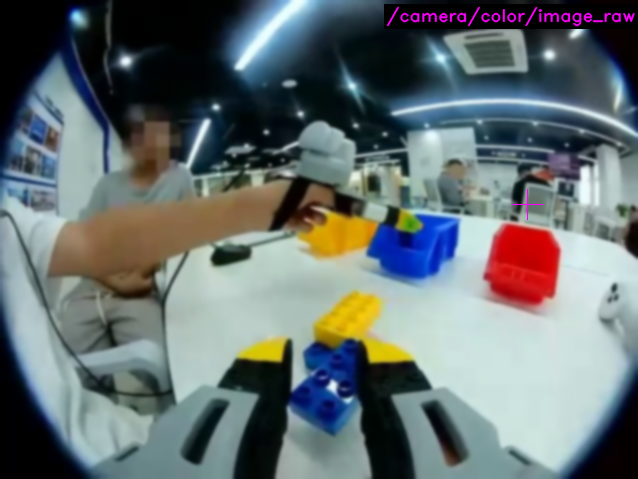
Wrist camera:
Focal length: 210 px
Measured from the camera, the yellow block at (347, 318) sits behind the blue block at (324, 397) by 76 mm.
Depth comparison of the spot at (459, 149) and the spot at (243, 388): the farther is the spot at (459, 149).
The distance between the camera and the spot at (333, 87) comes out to 2721 mm.
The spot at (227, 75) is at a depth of 2008 mm.
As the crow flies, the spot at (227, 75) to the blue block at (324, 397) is 3342 mm.
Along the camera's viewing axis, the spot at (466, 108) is 2827 mm out.
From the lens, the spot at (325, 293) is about 287 mm away.
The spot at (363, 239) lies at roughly 485 mm from the camera.
